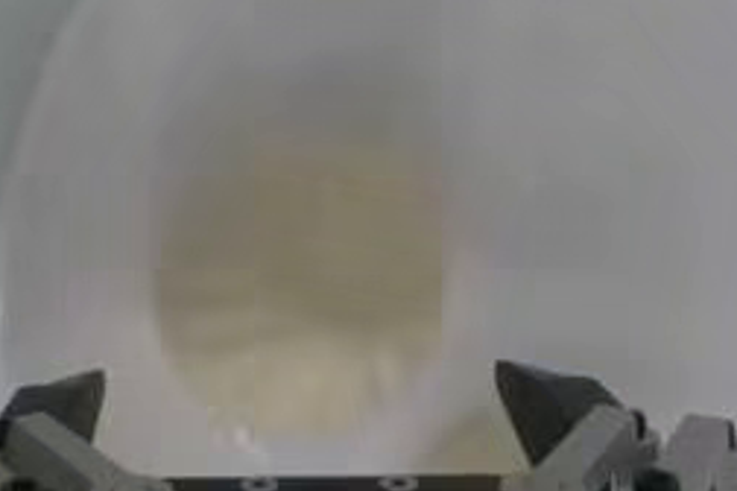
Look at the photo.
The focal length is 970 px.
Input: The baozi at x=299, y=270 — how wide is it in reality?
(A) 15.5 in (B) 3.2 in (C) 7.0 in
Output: B
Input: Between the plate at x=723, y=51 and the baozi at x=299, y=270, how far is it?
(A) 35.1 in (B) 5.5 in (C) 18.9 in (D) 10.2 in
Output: B
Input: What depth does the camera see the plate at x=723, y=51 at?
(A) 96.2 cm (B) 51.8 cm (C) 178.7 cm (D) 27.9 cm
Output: D
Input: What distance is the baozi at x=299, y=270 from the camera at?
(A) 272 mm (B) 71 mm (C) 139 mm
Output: A
